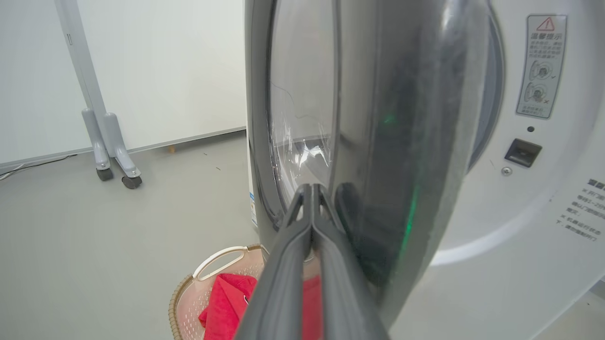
Please report the distance between the lens and the surface at (x=545, y=90).
Answer:
7.0 inches
Please report the distance between the lens and the white washing machine at pixel (x=520, y=212).
Answer:
8.3 inches
Please report the distance between the lens and the surface at (x=235, y=295).
Answer:
16.8 inches
Please report the distance between the lens and the surface at (x=164, y=228).
Answer:
29.6 inches
Please report the distance between the lens and the surface at (x=513, y=236).
Answer:
8.6 inches
Please report the distance between the lens and the surface at (x=506, y=169).
Answer:
8.5 inches
In terms of distance from the camera, does the surface at (x=114, y=291) exceed the surface at (x=545, y=33)?
Answer:
Yes
How far would I have to move to get from the white washing machine at pixel (x=520, y=212) to the surface at (x=513, y=236) in a straight line?
Answer:
1.0 inches
